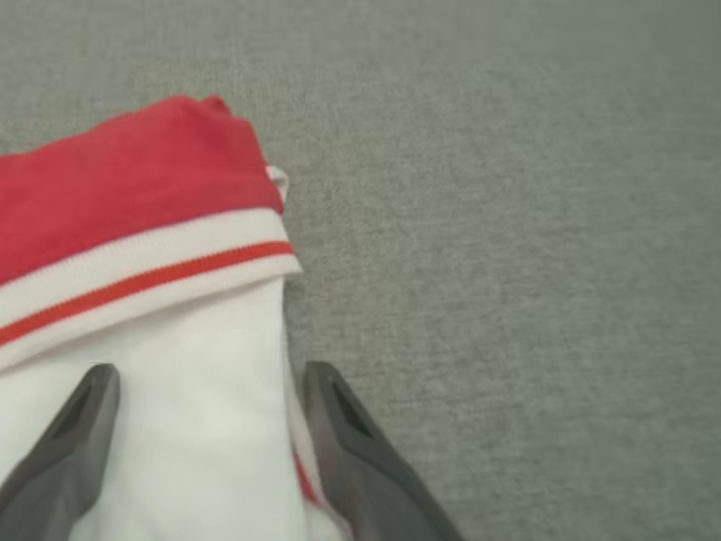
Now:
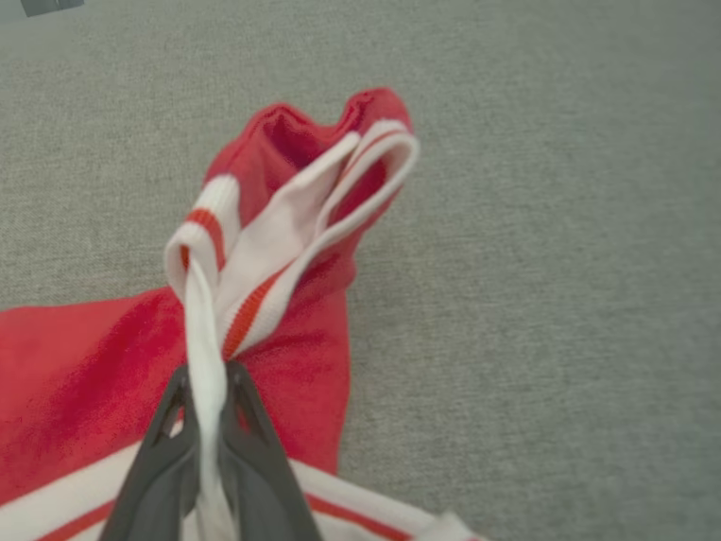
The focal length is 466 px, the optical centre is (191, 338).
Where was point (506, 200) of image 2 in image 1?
[448, 123]
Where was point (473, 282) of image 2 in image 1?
[410, 201]
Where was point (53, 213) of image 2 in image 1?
out of view
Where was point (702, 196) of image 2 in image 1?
[653, 123]
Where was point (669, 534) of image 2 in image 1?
[619, 460]
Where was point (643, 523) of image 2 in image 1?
[590, 447]
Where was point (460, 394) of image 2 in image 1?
[390, 313]
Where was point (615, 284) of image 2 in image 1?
[561, 204]
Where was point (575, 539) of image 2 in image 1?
[513, 464]
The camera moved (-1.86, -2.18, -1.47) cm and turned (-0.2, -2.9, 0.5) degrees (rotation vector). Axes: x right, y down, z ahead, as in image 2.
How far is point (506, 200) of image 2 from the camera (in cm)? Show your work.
In image 1: (448, 123)
Lens distortion: small
Corrected for the turn = (448, 123) rotated by (0.2, 2.9, -0.5) degrees = (478, 112)
Parallax in y = 112 - 200 = -88 px
Pixels from centre = 112 - 338 = -226 px
Depth = (focal length × move down - pixels from centre × move ahead) / parallax = (466 × (-2.18) - (-226) × (-1.47)) / (-88) = (-1015.88 - 332.22) / (-88) = -1348.1 / (-88) = 15.3 cm
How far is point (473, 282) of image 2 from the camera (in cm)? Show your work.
In image 1: (410, 201)
Lens distortion: small
Corrected for the turn = (410, 201) rotated by (0.2, 2.9, -0.5) degrees = (439, 194)
Parallax in y = 194 - 282 = -88 px
Pixels from centre = 194 - 338 = -144 px
Depth = (focal length × move down - pixels from centre × move ahead) / parallax = (466 × (-2.18) - (-144) × (-1.47)) / (-88) = (-1015.88 - 211.68) / (-88) = -1227.56 / (-88) = 13.9 cm
